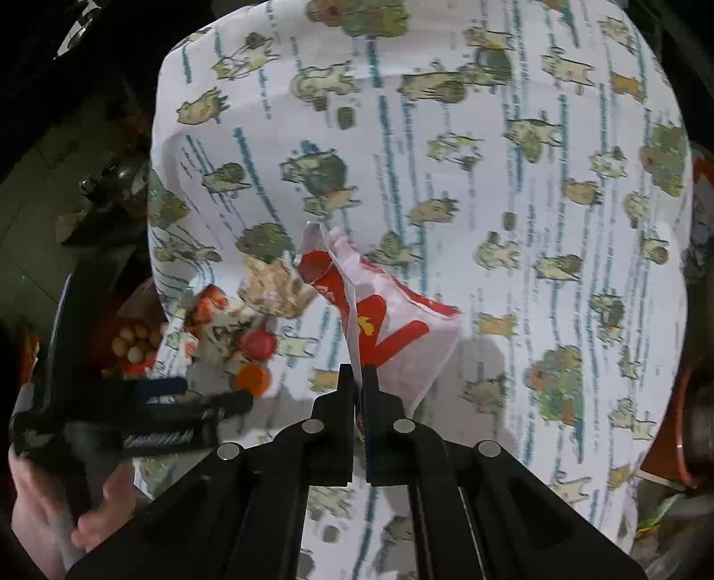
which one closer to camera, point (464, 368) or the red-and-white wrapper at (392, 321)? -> the red-and-white wrapper at (392, 321)
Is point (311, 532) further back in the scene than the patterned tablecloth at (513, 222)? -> no
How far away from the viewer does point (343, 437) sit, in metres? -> 0.078m
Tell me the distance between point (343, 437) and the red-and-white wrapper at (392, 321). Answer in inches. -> 3.0in
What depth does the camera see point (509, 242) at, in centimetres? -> 21.4cm
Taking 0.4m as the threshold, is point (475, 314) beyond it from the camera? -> no
